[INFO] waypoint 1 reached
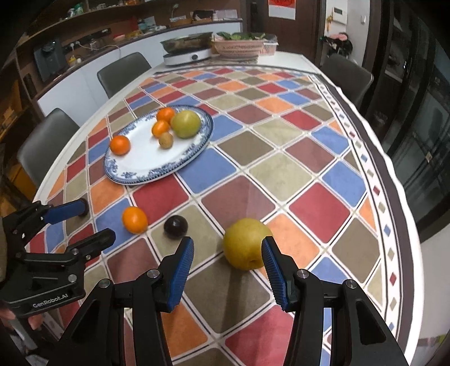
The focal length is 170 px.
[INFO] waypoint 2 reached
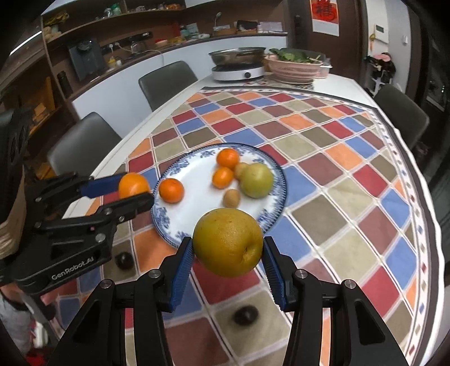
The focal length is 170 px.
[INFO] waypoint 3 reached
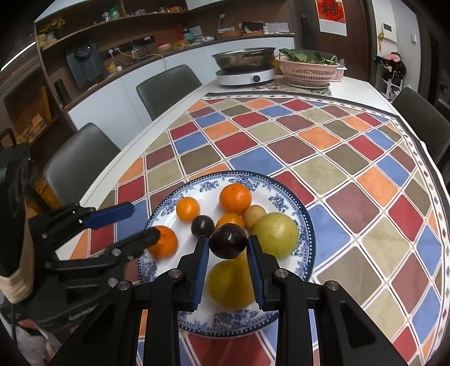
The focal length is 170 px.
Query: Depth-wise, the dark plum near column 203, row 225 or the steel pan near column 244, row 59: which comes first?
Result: dark plum
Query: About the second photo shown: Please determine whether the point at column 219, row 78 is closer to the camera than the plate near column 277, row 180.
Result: no
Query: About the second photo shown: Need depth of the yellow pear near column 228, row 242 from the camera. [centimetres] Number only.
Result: 10.2
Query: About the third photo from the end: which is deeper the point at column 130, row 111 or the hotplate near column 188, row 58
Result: hotplate near column 188, row 58
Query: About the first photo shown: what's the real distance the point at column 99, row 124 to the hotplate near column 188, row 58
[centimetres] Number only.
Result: 48.7
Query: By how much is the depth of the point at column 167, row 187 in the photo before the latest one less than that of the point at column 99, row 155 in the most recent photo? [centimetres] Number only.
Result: 37.7
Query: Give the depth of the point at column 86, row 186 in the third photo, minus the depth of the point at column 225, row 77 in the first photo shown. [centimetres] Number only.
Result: 13.8
